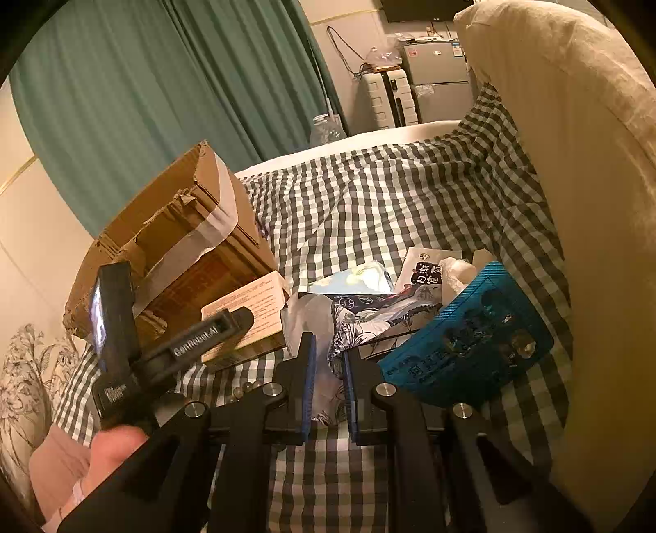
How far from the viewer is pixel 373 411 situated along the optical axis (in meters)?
0.073

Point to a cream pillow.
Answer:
[594, 204]

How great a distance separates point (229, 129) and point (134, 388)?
7.364ft

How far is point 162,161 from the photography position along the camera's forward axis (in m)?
1.096

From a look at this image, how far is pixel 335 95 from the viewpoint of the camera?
1.604 metres

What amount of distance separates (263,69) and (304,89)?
1.263 feet

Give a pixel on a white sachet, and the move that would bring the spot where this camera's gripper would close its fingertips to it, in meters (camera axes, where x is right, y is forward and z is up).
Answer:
[426, 270], offset (0.093, 0.100, 0.041)

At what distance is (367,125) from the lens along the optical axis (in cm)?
176.7

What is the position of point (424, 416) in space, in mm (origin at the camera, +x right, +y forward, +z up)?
(32, 69, -46)

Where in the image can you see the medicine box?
(268, 313)

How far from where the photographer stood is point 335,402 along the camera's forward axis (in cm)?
13.6

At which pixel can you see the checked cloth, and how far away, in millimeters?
(369, 197), 314 millimeters

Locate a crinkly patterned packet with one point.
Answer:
(369, 315)

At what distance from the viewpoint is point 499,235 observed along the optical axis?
8.39 inches

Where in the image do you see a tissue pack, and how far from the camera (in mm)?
[361, 279], 249 mm

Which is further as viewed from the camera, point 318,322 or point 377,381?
point 318,322

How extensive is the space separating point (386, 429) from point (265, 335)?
0.540 feet

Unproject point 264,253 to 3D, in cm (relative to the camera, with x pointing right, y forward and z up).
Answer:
(-7.3, 28.3, 2.5)

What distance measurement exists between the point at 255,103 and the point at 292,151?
56.7 centimetres

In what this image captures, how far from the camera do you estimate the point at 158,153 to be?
1.067m

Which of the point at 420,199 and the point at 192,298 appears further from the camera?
the point at 420,199

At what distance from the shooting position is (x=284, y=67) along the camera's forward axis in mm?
1455

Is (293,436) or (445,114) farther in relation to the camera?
(445,114)
